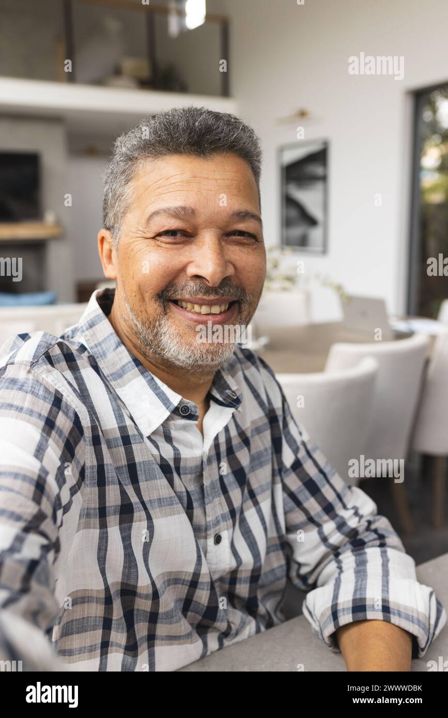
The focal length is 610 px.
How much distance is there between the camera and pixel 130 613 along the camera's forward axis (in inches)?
32.2

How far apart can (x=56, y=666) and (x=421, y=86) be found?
5323mm

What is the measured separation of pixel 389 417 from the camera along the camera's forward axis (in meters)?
2.48

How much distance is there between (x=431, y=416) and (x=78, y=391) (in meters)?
2.30

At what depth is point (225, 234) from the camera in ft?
2.80

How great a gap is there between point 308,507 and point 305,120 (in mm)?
5875

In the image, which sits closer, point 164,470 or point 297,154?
point 164,470

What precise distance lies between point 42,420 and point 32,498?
0.38 ft

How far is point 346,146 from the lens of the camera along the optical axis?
5754 millimetres

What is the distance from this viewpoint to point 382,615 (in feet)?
2.82

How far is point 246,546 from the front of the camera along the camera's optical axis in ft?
3.16

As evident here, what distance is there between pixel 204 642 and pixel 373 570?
0.28 m

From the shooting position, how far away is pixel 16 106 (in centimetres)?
633

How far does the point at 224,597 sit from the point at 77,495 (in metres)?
0.33

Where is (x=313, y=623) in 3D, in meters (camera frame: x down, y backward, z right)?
(0.39, -0.89, 0.13)

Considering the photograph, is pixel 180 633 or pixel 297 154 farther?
pixel 297 154

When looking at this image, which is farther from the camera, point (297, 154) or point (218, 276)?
point (297, 154)

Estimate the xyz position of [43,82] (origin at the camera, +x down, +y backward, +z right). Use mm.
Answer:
(-2750, -6035, -1798)

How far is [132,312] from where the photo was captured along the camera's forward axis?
0.88 m

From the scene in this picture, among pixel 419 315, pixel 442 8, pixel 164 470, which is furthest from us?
pixel 419 315

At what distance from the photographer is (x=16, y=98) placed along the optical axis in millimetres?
6012

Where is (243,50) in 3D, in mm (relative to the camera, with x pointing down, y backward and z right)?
(-3619, -7129, 224)
